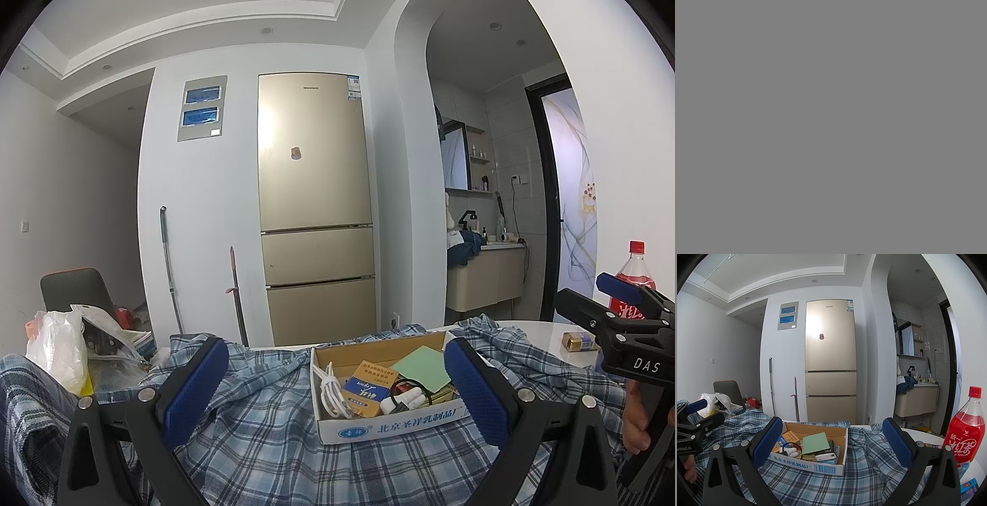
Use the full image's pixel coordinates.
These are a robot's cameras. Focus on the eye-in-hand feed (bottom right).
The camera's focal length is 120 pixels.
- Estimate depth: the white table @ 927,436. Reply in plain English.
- The camera is separated from the white table @ 927,436 by 31.0 centimeters.
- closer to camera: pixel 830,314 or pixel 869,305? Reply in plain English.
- Pixel 830,314 and pixel 869,305 differ in depth, and the closer of them is pixel 830,314.
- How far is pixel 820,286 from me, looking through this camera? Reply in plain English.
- Pixel 820,286 sits 153.4 centimeters from the camera.
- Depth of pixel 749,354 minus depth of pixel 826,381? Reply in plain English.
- Along the depth axis, pixel 749,354 lies beyond pixel 826,381 by 154.8 centimeters.
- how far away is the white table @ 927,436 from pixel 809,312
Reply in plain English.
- The actual distance between pixel 809,312 and the white table @ 927,436 is close to 139.4 centimeters.
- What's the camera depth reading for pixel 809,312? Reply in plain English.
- The camera's distance to pixel 809,312 comes out to 111.3 centimeters.
